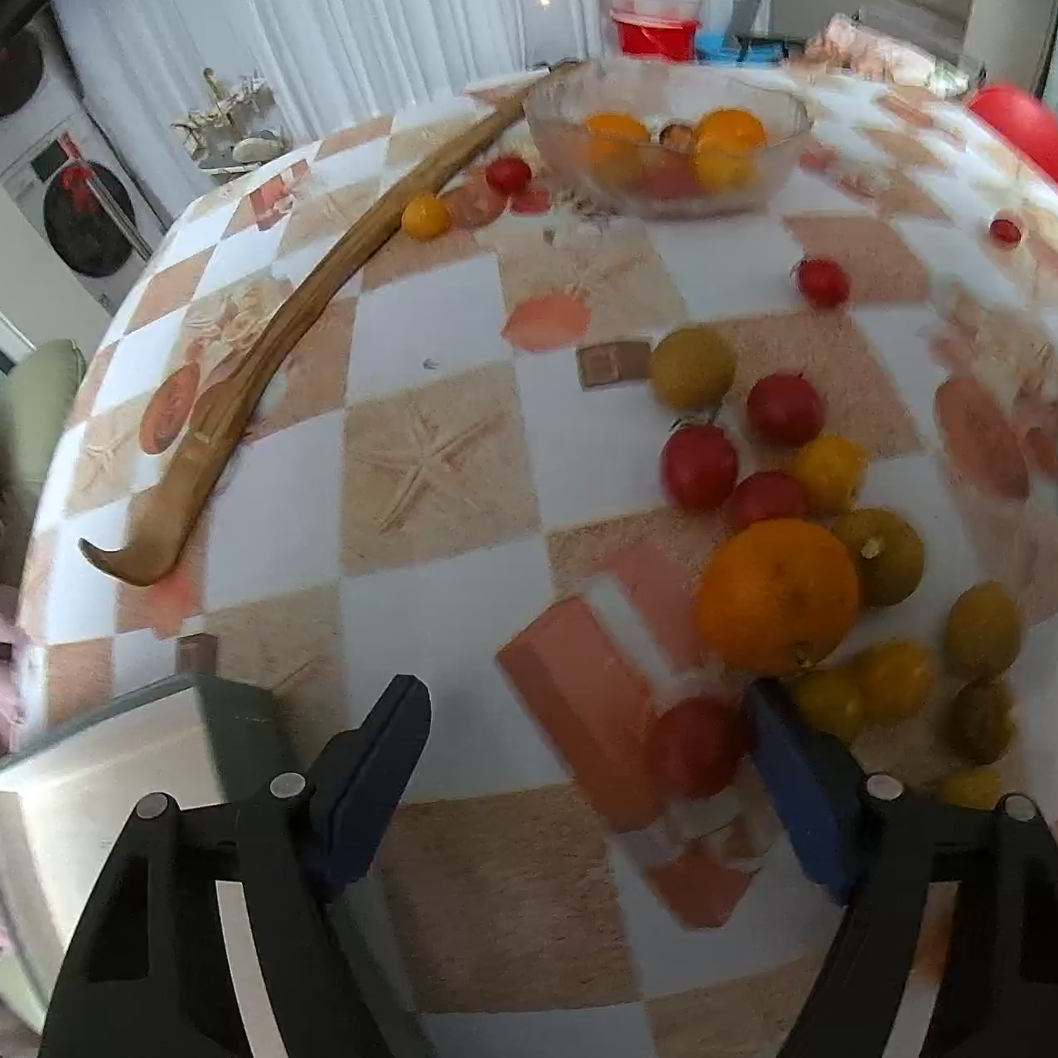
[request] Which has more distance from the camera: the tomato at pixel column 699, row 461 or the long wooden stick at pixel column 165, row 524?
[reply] the long wooden stick
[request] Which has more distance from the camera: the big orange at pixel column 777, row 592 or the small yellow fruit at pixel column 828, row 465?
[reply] the small yellow fruit
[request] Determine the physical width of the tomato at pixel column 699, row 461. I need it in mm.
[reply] 20 millimetres wide.
